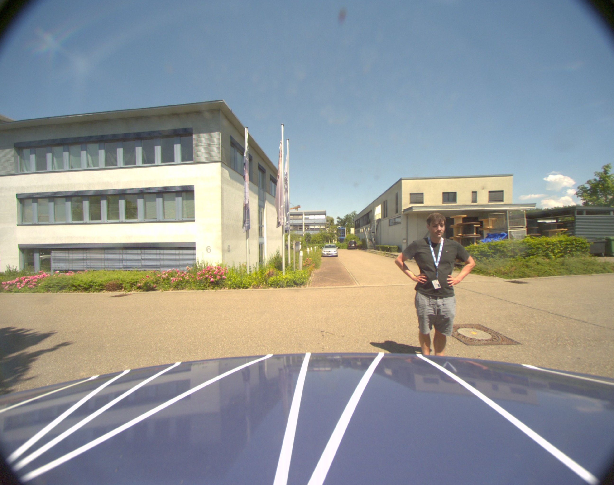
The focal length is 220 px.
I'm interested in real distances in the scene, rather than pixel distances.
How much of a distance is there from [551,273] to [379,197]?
3059 cm

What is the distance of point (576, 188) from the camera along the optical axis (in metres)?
21.5

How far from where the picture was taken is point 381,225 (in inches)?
1441

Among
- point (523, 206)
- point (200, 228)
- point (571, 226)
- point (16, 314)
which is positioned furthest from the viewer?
point (523, 206)

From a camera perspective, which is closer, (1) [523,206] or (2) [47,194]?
(2) [47,194]

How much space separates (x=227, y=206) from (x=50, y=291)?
8.28 metres

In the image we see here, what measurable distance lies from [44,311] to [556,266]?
18393 mm

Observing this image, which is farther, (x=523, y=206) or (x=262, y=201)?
(x=523, y=206)

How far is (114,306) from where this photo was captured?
22.5 ft

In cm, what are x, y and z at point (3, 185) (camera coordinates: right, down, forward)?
(-1940, -365, 1410)

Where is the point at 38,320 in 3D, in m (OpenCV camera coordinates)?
(-7.11, 2.06, 5.77)

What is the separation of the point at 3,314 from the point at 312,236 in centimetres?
4575

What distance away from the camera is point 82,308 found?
6812mm

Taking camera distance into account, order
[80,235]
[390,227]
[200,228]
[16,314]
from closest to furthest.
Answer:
[16,314] → [200,228] → [80,235] → [390,227]

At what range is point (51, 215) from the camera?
13776mm

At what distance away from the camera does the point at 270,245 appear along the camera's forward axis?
806 inches

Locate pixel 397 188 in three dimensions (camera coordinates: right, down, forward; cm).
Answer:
(1188, -695, 2824)

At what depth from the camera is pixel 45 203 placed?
13897 mm

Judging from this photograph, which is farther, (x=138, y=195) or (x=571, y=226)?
(x=571, y=226)

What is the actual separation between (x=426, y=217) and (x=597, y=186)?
1421cm

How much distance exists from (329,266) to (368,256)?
10.8 metres

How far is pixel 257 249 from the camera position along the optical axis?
56.8 feet

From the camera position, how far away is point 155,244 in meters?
12.6
